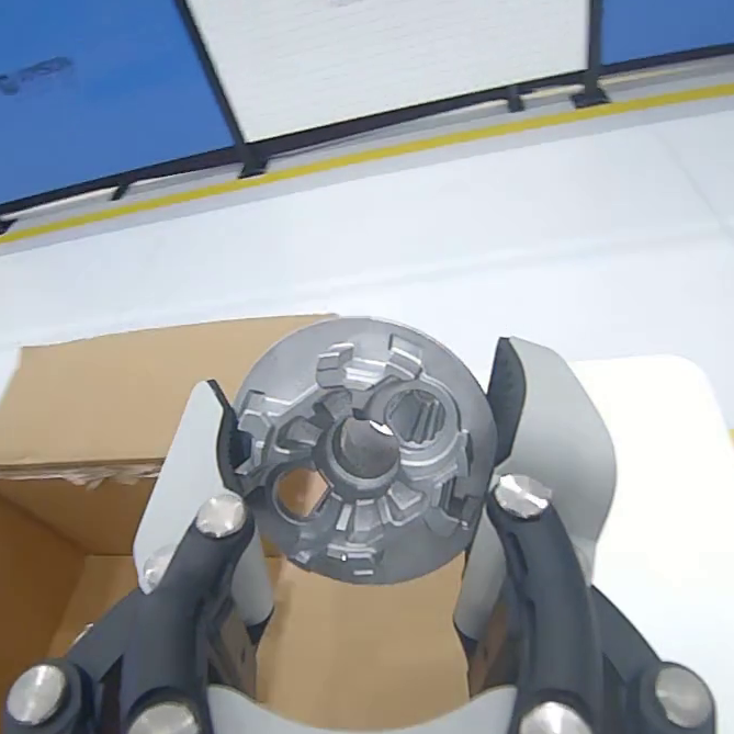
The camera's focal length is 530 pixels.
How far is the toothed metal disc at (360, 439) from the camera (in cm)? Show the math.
Real span ≈ 5.6 cm
Endpoints: (321, 575), (395, 324)
Span in pixels = √((395 - 321)² + (575 - 324)²) = 262 px
Distance = focal length · real span / span in pixels = 530 · 5.6 / 262 = 11.3 cm
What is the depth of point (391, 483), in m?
0.112
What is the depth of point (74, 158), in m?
2.489
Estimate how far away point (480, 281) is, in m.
1.590
